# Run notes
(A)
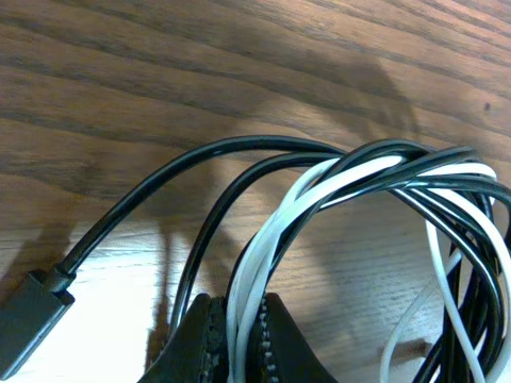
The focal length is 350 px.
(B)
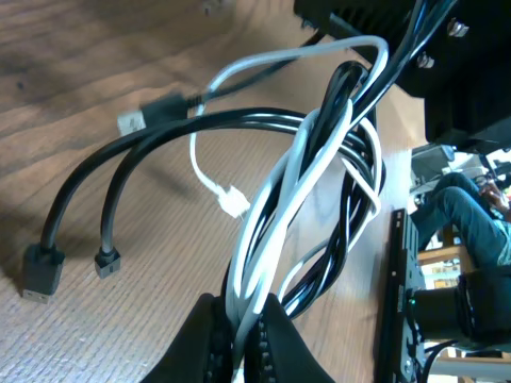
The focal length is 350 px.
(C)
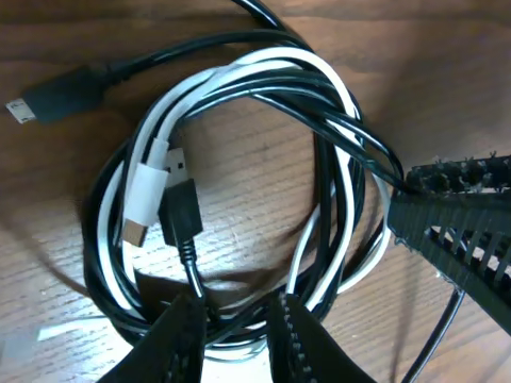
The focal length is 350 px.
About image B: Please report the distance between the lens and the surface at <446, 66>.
About 152mm
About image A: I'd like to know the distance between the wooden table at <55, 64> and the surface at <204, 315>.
About 78mm
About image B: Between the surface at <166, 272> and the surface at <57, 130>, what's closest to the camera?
The surface at <57, 130>
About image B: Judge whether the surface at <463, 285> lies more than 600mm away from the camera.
No
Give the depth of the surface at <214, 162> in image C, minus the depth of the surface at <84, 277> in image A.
24mm
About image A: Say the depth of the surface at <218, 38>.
About 113mm
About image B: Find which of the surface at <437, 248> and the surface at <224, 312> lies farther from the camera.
The surface at <437, 248>
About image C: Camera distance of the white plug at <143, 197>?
About 97mm
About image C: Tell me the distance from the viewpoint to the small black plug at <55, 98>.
About 105mm
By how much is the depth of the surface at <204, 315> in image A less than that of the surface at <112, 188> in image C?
32mm
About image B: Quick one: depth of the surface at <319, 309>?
About 353mm
